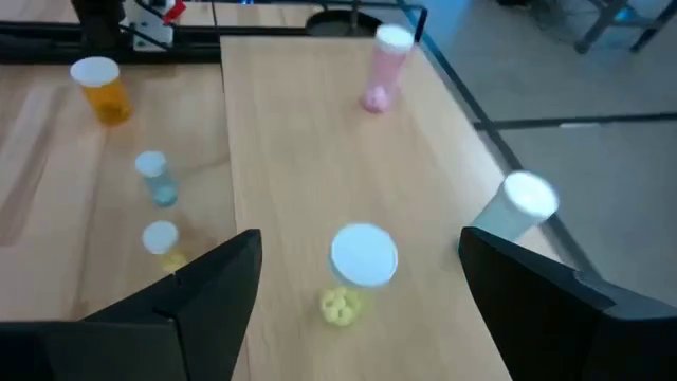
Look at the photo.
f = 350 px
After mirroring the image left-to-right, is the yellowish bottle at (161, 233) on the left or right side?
right
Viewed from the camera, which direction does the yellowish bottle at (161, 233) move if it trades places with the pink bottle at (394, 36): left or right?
right
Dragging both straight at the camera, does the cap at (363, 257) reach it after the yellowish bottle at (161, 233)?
no
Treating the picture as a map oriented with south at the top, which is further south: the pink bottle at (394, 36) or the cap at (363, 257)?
the pink bottle
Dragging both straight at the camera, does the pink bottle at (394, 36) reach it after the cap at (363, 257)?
yes
